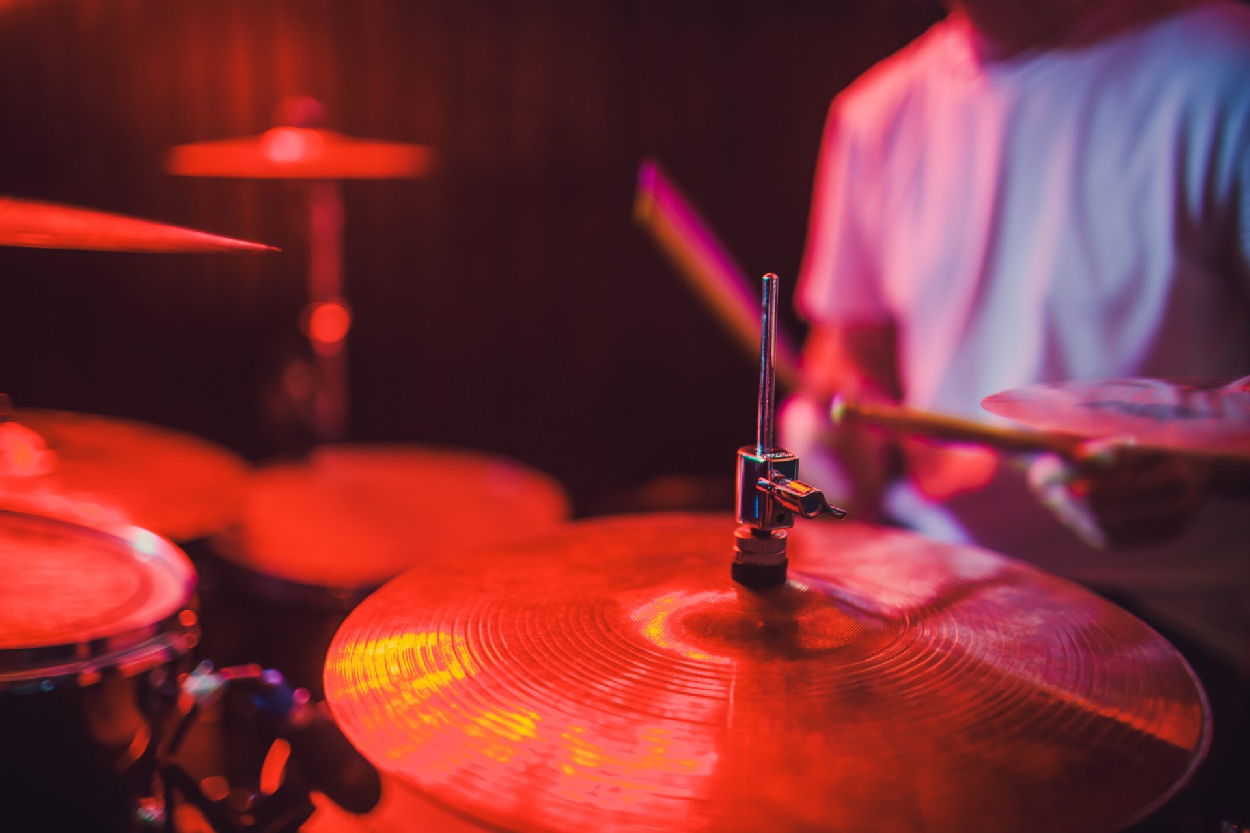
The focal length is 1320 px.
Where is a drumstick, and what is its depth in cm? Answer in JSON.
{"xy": [950, 427], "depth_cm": 94.8}
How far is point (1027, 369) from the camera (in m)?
1.352
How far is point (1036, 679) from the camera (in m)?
0.815
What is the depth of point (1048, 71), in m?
1.326
